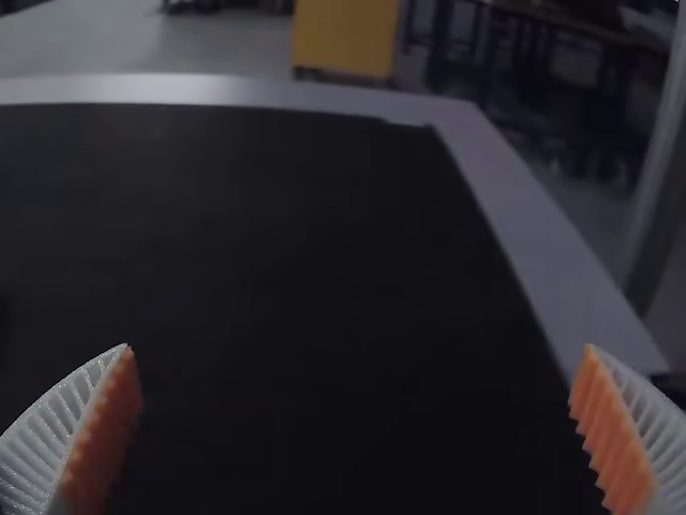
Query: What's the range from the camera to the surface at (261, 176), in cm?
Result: ~65.0 centimetres
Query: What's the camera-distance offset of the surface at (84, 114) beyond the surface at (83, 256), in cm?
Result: ~32.4 centimetres
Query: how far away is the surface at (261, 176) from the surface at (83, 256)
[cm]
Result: ~24.5 centimetres
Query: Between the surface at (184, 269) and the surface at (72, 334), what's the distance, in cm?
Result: ~12.1 centimetres
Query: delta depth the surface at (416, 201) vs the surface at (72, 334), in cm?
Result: ~26.5 centimetres
